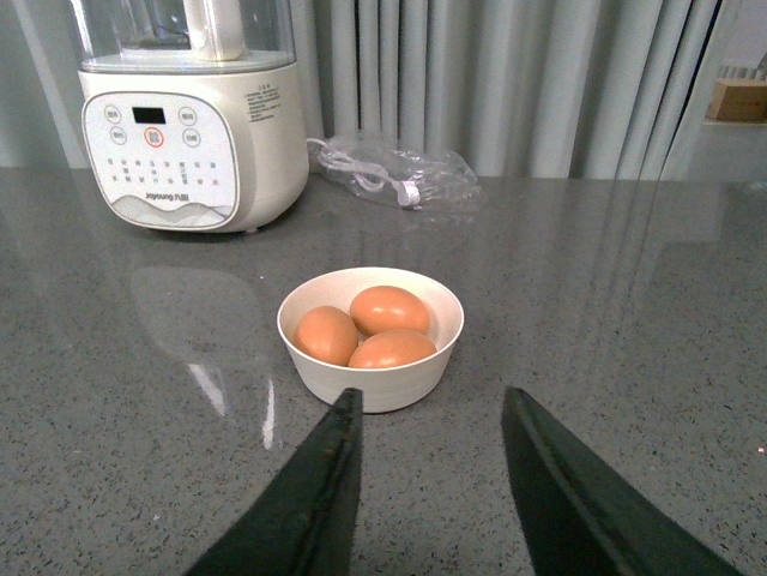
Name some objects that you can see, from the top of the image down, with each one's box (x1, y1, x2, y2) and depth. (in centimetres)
- white kitchen appliance: [71, 0, 308, 232]; 43.4 cm
- clear plastic bag: [308, 132, 484, 212]; 64.2 cm
- white power cable: [307, 138, 419, 208]; 63.5 cm
- white bowl: [277, 268, 464, 413]; 27.5 cm
- brown egg: [350, 286, 430, 336]; 33.4 cm
- brown egg: [292, 306, 358, 366]; 30.1 cm
- brown egg: [349, 329, 436, 368]; 28.3 cm

